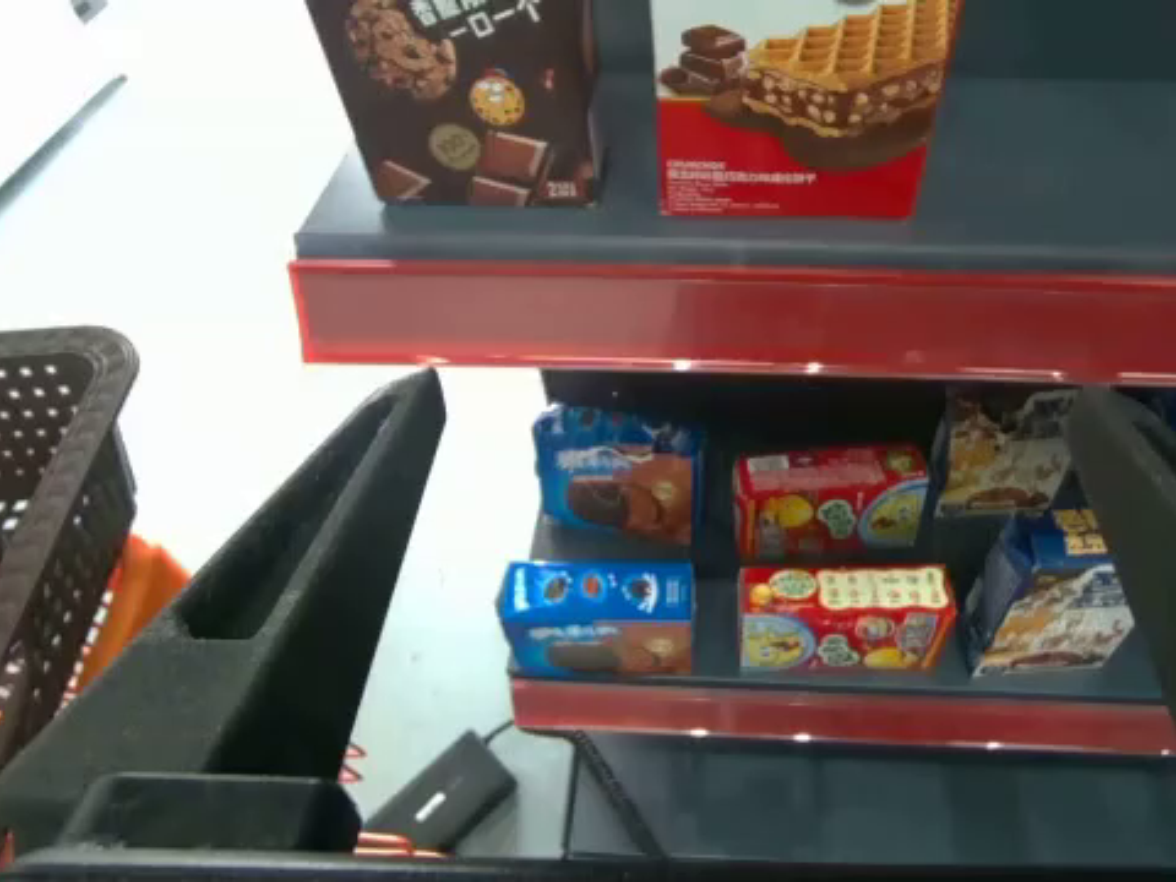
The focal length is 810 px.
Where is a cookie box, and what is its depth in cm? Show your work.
Position in the image: (459, 89)
Edge pixels: (344, 104), (589, 104)
Apparent size = 589 - 344 = 245 px
Actual size: about 8.2 cm
Depth = focal length * actual size / apparent size = 810 * 8.2 / 245 = 27.1 cm
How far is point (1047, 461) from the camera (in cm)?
60.0
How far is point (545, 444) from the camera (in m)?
0.54
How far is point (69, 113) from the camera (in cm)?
169.3
